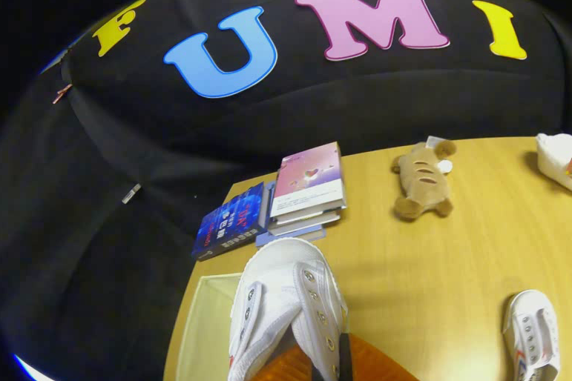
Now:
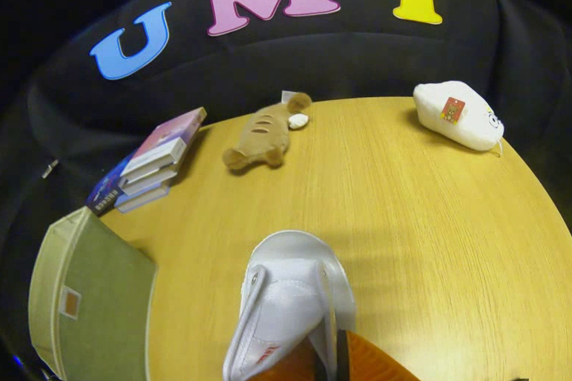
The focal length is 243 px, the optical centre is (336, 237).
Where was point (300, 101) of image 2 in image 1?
[448, 148]
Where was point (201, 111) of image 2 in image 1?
[336, 146]
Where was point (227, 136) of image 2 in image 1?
[366, 175]
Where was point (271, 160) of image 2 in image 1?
[442, 209]
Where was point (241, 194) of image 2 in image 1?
[419, 241]
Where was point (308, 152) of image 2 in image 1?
[466, 200]
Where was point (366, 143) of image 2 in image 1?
[508, 191]
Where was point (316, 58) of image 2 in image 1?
[434, 97]
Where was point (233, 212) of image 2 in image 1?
[422, 259]
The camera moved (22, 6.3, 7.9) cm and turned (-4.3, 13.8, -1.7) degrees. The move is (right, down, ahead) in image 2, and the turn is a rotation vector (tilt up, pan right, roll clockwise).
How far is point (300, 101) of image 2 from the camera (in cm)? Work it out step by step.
Match in image 1: (448, 148)
Lens distortion: too large to triangulate
Depth ≈ 44.4 cm
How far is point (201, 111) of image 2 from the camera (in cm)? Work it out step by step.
Match in image 1: (336, 146)
Lens distortion: too large to triangulate
Depth ≈ 49.1 cm
